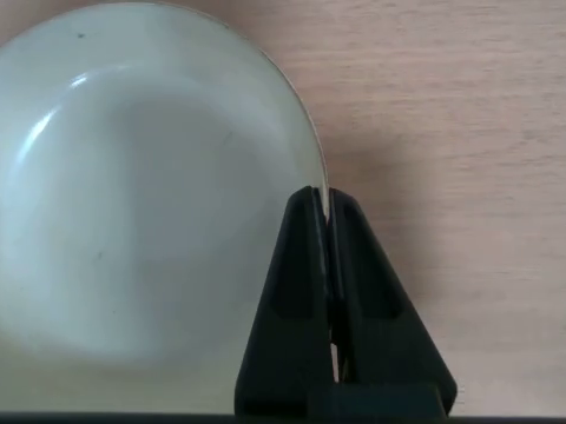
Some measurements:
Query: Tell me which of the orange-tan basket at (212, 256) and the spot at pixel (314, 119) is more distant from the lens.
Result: I can't find the orange-tan basket in this picture.
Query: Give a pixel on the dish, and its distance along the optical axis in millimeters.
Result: (119, 201), 156 mm
